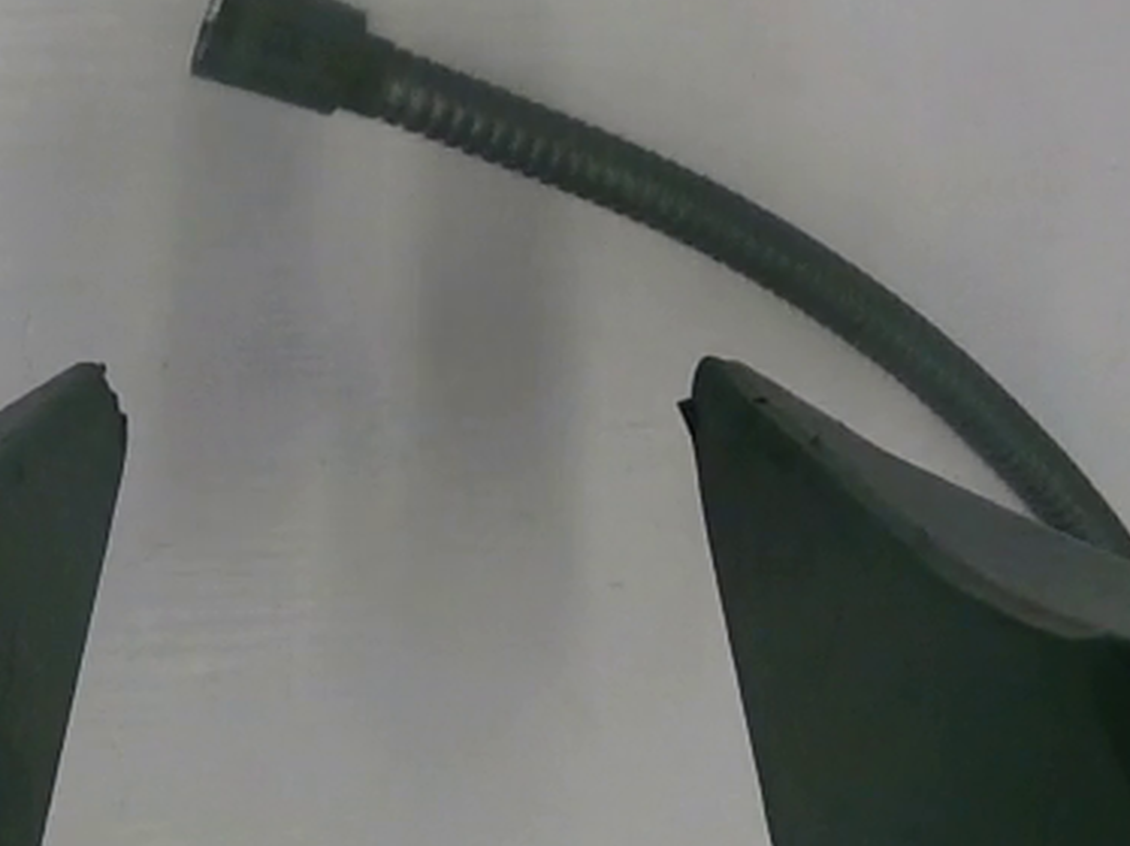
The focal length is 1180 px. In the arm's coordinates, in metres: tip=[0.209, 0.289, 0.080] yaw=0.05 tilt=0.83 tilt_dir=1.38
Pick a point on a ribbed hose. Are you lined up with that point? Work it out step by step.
Ribbed hose: at (276, 37)
Where the gripper would land if it went straight down: (314, 322)
Error right in the image ≈ -0.009 m
Error up in the image ≈ 0.049 m
Image right, in the arm's axes = (cos(yaw), sin(yaw)) = (cos(0.05), sin(0.05)) = (0.999, 0.050)
Image up, in the arm's axes = (-sin(yaw), cos(yaw)) = (-0.050, 0.999)
Move = error right · image right + error up · image up = -0.009 · (0.999, 0.050) + 0.049 · (-0.050, 0.999) = (-0.011, 0.049) m
Target = tip + move = (0.209, 0.289) + (-0.011, 0.049) = (0.198, 0.338) m
Distance to move = √((-0.011)² + 0.049²) = 0.050 m
Lined up (within 0.02 m)? 0.050 ≥ 0.02, so no
